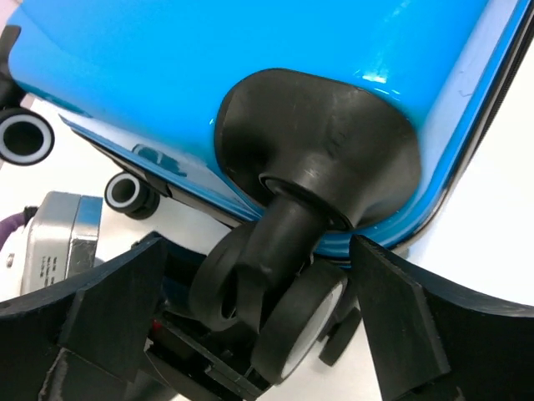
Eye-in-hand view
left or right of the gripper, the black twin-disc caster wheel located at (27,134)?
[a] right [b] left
b
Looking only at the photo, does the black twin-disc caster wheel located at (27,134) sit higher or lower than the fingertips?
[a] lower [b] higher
b
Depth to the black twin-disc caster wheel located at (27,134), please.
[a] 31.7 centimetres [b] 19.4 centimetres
a
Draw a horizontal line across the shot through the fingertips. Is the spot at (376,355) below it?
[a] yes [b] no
a
